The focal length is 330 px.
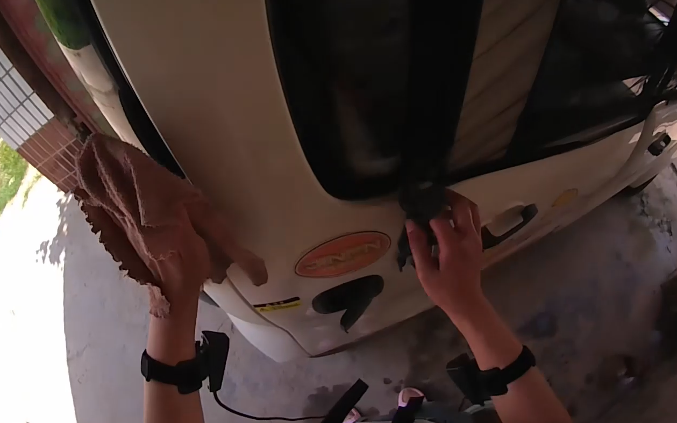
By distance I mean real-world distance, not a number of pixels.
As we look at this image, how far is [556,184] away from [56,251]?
8.128 ft

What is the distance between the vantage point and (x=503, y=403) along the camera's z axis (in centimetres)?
30.1

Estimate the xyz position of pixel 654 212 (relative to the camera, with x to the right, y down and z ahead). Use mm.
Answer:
(1820, -45, 1264)

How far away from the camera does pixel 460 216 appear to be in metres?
0.347

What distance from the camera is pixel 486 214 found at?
496 mm

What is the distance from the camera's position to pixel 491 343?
31.9cm

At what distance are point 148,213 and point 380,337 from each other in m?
1.323

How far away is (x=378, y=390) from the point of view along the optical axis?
3.756 feet

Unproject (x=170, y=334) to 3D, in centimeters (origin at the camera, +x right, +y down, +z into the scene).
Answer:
(-16.4, 11.6, 27.5)

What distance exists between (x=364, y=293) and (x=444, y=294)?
24.6 centimetres

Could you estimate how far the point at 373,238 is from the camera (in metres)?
0.464

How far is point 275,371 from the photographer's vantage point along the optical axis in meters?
1.232

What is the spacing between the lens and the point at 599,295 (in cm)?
106.0

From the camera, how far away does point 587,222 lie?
3.831ft

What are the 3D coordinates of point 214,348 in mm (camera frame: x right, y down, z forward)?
(-141, 152, 333)
